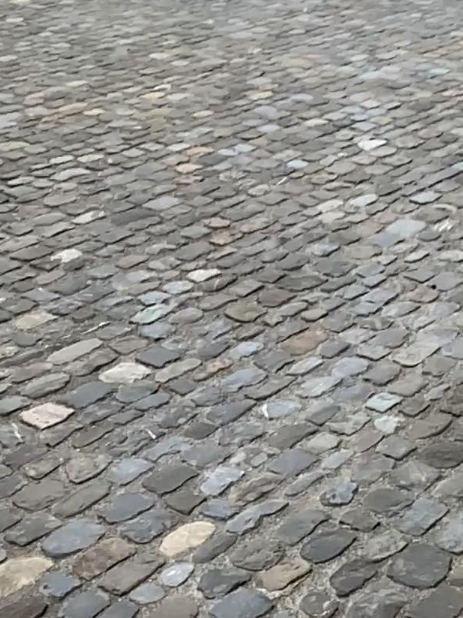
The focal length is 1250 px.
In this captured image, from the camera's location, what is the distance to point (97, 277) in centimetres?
376

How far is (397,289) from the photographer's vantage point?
3617 millimetres

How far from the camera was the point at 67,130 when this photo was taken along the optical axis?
508cm

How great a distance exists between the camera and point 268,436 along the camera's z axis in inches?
114

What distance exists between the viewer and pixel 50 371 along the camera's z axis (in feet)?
10.6

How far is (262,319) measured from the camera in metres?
3.46
